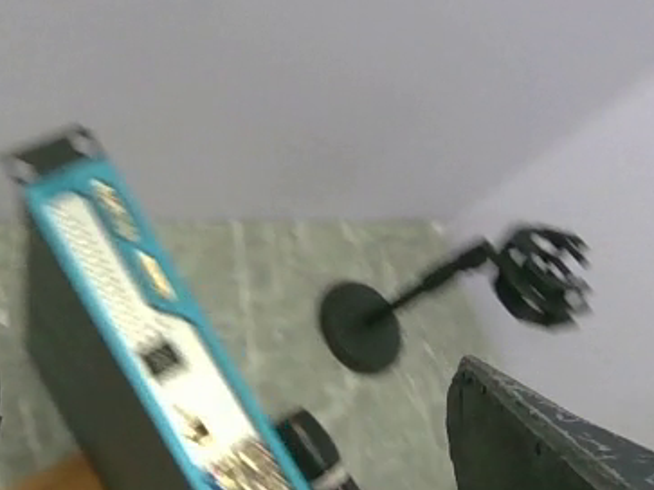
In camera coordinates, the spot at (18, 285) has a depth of 63 centimetres.
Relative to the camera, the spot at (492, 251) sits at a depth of 75 centimetres.
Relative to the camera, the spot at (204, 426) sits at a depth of 33 centimetres.
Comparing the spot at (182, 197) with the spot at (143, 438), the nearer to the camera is the spot at (143, 438).
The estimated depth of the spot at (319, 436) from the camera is 70 centimetres.
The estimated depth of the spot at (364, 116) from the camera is 74 centimetres.
